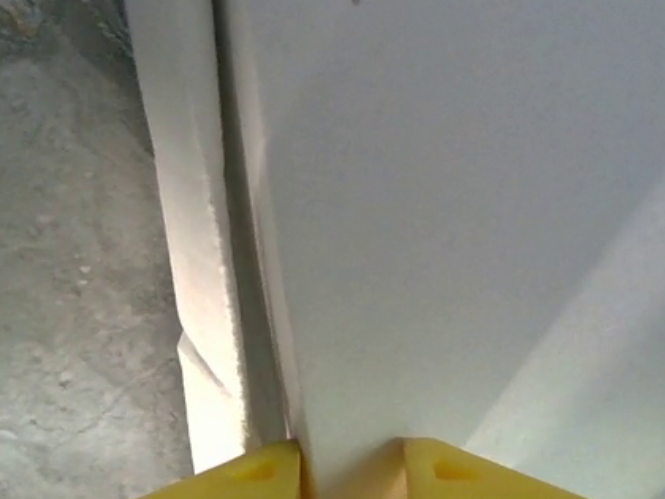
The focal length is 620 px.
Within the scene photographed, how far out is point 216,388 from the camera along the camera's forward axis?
0.109 metres

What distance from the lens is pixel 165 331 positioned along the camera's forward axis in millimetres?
115

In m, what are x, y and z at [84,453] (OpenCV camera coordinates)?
(-0.045, 0.037, 0.114)

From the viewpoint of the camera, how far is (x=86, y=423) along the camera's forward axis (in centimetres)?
11.2

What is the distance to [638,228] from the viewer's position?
0.130m

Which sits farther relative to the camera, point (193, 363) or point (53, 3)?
point (193, 363)

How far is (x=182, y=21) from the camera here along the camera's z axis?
0.086m

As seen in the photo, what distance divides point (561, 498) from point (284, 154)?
0.060 metres

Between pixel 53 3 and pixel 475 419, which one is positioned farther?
pixel 475 419

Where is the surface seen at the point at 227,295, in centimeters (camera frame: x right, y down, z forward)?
(-1.6, 0.7, 9.7)

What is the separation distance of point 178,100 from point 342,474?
63 millimetres

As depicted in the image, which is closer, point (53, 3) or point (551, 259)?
point (53, 3)

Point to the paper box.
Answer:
(491, 178)

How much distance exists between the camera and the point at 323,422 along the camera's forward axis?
0.320ft

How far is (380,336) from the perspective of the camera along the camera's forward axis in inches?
4.08

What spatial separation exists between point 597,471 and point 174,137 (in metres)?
0.114

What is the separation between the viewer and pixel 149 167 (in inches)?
4.12
